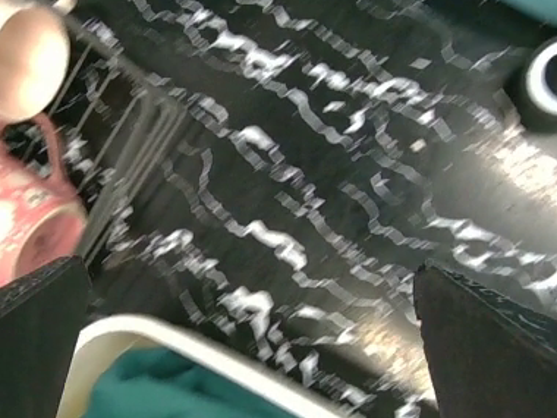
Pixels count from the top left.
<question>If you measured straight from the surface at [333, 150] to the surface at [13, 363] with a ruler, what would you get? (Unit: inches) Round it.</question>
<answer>14 inches</answer>
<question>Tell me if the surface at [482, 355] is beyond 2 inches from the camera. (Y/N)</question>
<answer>Y</answer>
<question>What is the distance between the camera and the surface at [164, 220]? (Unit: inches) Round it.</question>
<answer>18 inches</answer>
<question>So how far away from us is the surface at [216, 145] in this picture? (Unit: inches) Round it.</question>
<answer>18 inches</answer>
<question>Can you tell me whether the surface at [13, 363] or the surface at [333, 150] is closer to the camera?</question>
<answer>the surface at [13, 363]</answer>
